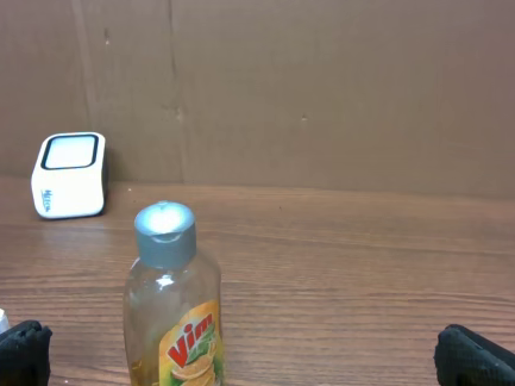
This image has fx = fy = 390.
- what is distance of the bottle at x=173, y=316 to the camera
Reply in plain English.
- The bottle at x=173, y=316 lies at roughly 21 cm from the camera.
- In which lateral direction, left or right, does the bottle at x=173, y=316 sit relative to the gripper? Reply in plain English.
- Horizontally, the bottle at x=173, y=316 is offset from the gripper to the left.
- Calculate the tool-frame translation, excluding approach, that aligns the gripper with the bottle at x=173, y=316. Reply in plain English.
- The alignment correction needed for the bottle at x=173, y=316 in gripper coordinates is 4 cm to the left and 7 cm down.
